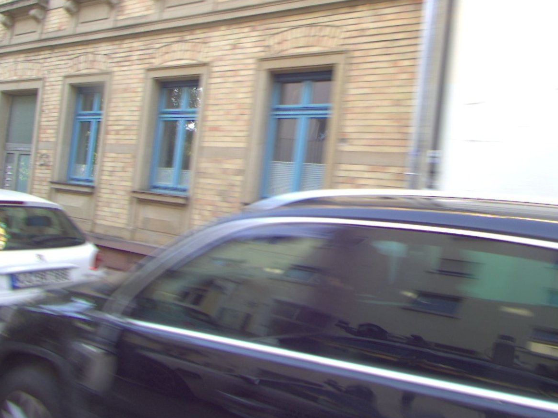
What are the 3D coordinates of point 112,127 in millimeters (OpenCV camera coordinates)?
(-2863, -1347, 8533)

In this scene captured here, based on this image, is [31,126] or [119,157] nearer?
[119,157]

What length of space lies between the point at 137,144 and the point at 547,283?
756 cm

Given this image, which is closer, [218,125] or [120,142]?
[218,125]

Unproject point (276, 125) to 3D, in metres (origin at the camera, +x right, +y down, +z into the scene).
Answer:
(-0.02, -1.15, 6.84)

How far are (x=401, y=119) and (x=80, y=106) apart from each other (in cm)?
668

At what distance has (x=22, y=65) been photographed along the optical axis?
10330 millimetres

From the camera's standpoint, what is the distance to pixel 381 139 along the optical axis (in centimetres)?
554

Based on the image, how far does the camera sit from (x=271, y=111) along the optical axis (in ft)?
22.2

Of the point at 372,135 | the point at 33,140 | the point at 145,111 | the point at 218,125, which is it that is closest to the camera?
the point at 372,135

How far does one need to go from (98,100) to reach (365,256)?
343 inches

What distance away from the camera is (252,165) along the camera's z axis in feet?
21.8

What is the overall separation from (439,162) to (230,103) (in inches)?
126

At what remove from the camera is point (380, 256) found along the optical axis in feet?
5.05

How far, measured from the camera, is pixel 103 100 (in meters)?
10.5

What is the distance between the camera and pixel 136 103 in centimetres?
818

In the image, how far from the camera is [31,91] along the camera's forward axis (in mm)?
10237

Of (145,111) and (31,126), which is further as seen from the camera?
(31,126)

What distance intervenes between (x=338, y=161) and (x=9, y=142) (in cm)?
836

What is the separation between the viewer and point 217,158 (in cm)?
701

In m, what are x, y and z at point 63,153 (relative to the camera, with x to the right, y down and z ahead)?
(-4.05, -1.00, 9.36)

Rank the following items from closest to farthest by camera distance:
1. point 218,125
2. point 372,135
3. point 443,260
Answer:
point 443,260
point 372,135
point 218,125

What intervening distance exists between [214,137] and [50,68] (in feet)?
15.4
